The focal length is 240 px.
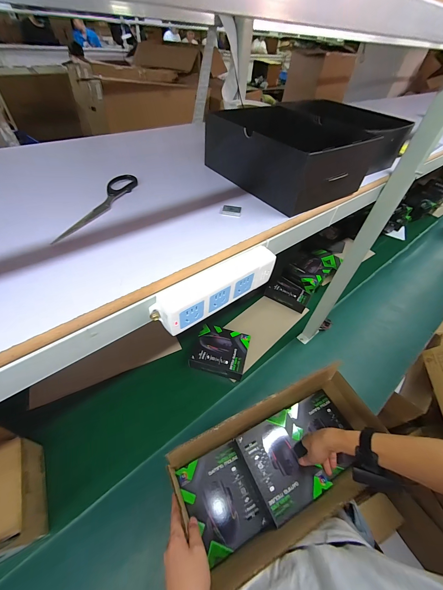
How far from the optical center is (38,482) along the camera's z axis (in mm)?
571

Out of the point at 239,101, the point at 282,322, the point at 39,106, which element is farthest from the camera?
the point at 39,106

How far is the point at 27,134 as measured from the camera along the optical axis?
1628mm

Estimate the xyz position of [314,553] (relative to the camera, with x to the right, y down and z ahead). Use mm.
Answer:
(142, 393, 369)

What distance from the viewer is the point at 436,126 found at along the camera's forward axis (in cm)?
43.7

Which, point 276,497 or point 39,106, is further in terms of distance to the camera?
point 39,106

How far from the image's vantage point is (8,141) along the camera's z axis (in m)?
1.387

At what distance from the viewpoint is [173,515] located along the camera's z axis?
0.430 meters

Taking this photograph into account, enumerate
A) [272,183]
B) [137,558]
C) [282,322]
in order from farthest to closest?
[282,322]
[137,558]
[272,183]

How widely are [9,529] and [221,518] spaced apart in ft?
1.372

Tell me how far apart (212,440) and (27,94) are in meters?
2.224

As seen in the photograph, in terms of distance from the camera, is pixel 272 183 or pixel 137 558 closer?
pixel 272 183

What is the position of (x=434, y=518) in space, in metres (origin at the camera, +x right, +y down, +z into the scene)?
(0.698, 0.735, 0.798)

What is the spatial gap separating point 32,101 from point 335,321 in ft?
7.319

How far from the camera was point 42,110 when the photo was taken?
5.304ft

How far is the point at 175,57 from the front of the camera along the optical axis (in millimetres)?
1617

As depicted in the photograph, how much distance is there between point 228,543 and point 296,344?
23.48 inches

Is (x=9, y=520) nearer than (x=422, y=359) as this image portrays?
Yes

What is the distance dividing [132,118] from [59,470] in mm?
1555

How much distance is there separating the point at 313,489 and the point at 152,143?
103.8 centimetres

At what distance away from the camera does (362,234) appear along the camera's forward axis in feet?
2.023

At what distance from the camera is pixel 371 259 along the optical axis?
1.348 m

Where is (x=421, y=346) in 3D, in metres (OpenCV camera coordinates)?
(0.807, 0.209, 0.984)
